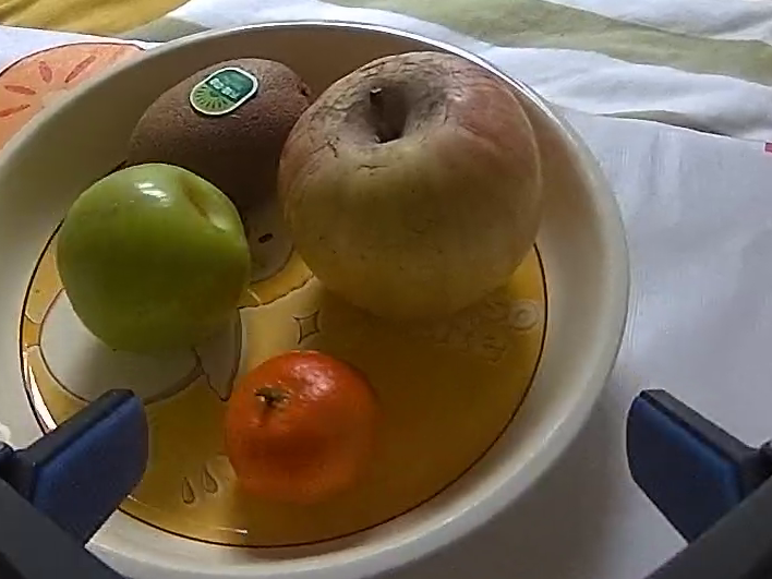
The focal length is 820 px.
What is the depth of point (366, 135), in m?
0.211
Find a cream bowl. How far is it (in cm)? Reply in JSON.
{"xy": [600, 302], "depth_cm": 20.6}
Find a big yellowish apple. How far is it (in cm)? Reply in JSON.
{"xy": [409, 182], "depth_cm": 19.4}
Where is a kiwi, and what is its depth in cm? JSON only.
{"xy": [207, 128], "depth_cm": 24.4}
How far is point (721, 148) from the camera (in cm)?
28.9
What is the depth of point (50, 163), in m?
0.261
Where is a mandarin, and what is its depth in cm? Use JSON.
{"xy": [300, 427], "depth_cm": 17.6}
